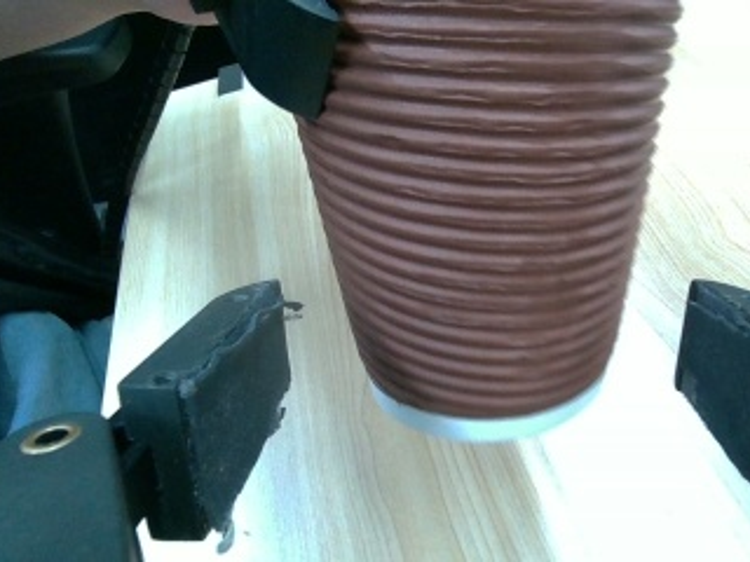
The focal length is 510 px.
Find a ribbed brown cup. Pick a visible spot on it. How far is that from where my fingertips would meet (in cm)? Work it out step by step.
Where the fingertips would meet: pixel (481, 310), depth ≈ 11.2 cm
Ribbed brown cup: pixel (479, 139), depth ≈ 7.7 cm
Ahead = object depth - fingertip depth = 7.7 - 11.2 = -3.5 cm
Right of the fingertips ≈ -0.3 cm
Down from the fingertips ≈ -2.8 cm
Distance = √(ahead² + right² + down²) = √((-3.5)² + (-0.3)² + (-2.8)²) = 4.5 cm
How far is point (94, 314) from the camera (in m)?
0.318
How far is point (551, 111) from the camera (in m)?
0.075
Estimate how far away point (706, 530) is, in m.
0.167
